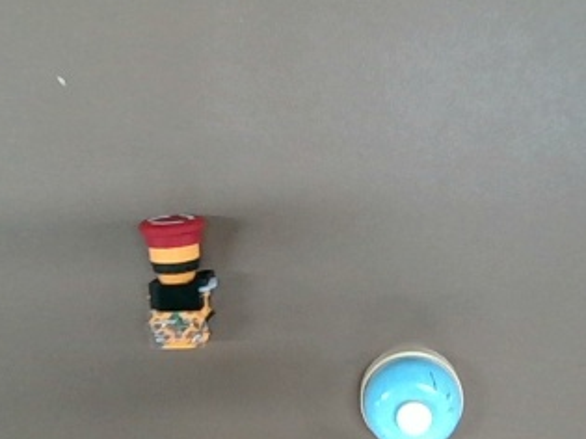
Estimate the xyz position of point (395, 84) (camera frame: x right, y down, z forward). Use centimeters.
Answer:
(6.0, -7.7, 42.7)

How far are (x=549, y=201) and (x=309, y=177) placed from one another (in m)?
0.143

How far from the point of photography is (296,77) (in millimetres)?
433

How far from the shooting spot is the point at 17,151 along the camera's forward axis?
45.6 centimetres

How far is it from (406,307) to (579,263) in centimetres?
10.7

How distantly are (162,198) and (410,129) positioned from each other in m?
0.155

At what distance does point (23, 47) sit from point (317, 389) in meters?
0.272

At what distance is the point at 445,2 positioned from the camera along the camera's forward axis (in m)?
0.419

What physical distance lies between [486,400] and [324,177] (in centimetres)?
17.3

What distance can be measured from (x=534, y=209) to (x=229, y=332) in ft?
0.660

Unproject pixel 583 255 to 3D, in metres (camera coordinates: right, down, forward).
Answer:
(0.174, 0.022, 0.424)

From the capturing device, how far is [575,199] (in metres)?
0.421

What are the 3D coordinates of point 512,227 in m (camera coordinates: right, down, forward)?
(0.132, 0.005, 0.427)

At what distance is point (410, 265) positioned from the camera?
436 millimetres

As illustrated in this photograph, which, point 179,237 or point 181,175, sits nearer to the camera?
point 179,237

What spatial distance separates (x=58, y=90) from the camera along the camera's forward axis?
1.474 feet

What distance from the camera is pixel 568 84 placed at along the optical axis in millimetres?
415

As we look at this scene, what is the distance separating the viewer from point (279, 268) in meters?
0.445

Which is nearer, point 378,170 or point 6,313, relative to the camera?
point 378,170

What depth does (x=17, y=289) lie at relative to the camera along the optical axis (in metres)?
0.465

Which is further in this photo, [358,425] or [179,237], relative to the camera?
[358,425]
